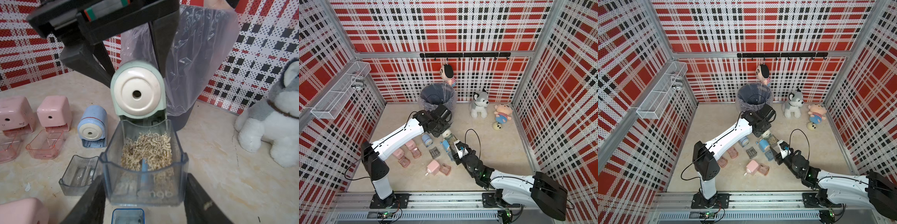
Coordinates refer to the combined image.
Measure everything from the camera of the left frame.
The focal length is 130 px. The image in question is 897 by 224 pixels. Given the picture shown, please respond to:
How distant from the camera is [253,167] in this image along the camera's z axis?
0.350 metres

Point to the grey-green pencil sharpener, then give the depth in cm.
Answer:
(137, 92), 13.1 cm

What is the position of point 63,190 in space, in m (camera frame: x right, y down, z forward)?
(-0.154, 0.131, 0.227)

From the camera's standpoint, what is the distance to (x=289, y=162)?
35.4 centimetres

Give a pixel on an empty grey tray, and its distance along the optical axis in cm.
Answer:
[80, 173], 27.2 cm

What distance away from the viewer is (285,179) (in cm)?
33.5

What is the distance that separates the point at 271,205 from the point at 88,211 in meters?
0.376

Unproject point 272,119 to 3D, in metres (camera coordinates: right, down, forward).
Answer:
(0.316, 0.018, 0.353)

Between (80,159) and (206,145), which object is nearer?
(80,159)

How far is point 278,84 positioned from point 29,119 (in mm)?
626

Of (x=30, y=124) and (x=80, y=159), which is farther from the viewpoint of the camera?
(x=30, y=124)

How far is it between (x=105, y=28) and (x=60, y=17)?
30 millimetres

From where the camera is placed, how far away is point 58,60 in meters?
0.633

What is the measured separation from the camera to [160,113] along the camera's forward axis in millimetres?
144

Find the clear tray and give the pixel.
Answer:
(110, 177)

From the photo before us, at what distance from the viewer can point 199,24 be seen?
0.227 meters

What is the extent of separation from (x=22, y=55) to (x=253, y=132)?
0.858 m

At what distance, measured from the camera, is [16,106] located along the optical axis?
11.26 inches

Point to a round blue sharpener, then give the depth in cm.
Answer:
[93, 127], 27.4 cm

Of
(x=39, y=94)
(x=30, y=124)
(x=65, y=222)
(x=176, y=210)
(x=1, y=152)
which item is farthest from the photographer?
(x=39, y=94)

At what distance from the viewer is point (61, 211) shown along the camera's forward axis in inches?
8.66
